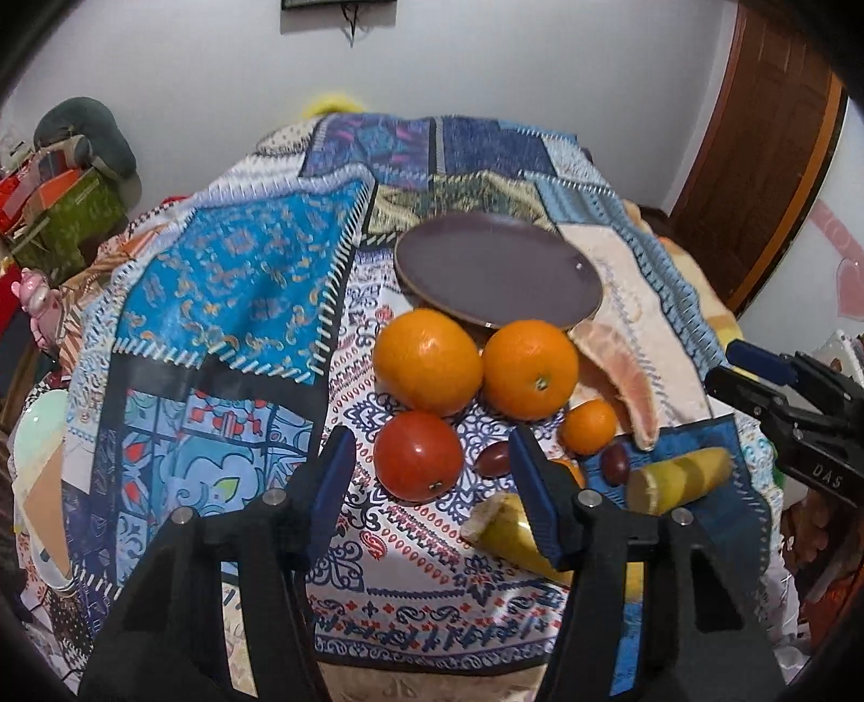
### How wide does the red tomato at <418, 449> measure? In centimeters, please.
4.6

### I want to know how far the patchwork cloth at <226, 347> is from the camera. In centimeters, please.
19.9

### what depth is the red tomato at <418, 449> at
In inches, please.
6.2

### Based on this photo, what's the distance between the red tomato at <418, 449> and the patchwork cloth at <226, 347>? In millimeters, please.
152

